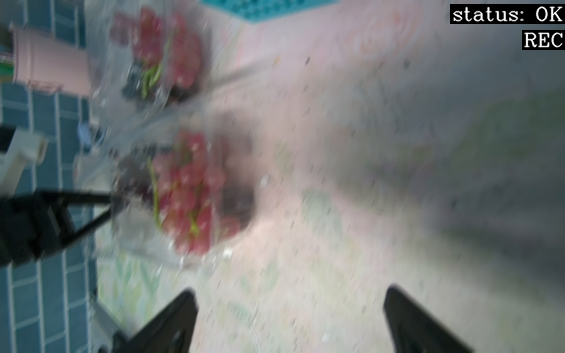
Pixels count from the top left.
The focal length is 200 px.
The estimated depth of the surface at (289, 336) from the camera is 18 cm.
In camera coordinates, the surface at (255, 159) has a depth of 20 cm.
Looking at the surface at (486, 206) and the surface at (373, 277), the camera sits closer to the surface at (486, 206).
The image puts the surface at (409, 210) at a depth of 13 cm.
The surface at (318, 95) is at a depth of 16 cm.
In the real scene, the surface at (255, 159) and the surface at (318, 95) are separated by 8 cm, point to point.
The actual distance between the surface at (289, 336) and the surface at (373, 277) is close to 10 cm.
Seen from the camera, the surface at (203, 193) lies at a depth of 16 cm.
